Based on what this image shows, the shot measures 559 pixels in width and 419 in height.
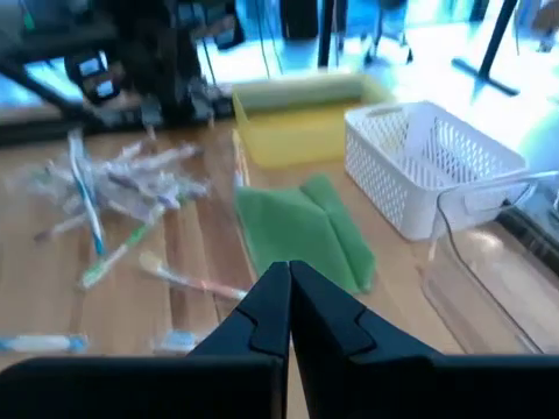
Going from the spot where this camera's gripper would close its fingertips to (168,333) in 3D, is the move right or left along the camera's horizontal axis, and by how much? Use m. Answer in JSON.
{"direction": "left", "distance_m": 0.109}

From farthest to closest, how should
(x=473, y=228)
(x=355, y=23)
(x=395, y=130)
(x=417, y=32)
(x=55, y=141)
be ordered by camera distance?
(x=417, y=32) > (x=355, y=23) > (x=55, y=141) > (x=395, y=130) > (x=473, y=228)

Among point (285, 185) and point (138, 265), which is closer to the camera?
point (138, 265)

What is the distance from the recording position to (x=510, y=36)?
11.602 ft

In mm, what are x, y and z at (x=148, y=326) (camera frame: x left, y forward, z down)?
(126, 356, 112)

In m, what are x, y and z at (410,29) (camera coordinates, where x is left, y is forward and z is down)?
(-1.237, 3.652, -1.708)

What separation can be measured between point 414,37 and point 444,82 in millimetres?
860

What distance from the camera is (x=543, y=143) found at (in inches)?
89.82

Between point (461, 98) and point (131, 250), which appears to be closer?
point (131, 250)

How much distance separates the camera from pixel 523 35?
3.60m

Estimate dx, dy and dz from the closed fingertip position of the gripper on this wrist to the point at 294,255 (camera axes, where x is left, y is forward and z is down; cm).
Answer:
(-1.1, 31.5, 3.3)

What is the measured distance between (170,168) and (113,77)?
0.19 metres

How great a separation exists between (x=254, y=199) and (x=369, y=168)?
0.15 m

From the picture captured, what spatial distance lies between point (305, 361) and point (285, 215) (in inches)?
14.38

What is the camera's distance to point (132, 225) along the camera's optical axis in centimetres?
45.6

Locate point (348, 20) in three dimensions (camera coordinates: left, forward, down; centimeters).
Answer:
(-59.8, 332.4, -164.8)

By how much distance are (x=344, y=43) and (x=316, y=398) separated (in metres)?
3.72

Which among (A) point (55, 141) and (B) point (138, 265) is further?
(A) point (55, 141)

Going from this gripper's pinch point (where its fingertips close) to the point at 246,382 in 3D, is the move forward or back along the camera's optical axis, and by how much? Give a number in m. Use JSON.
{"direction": "back", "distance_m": 0.075}

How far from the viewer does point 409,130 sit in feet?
1.88

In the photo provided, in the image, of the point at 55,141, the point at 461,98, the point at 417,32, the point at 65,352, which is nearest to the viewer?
the point at 65,352

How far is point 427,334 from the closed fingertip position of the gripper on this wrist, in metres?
0.30

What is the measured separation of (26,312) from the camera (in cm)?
36.1

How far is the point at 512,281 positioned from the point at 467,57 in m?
3.47

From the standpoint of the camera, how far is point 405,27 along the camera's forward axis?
3.61 metres

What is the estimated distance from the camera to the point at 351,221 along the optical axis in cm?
43.9

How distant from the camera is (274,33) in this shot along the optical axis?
10.473 ft
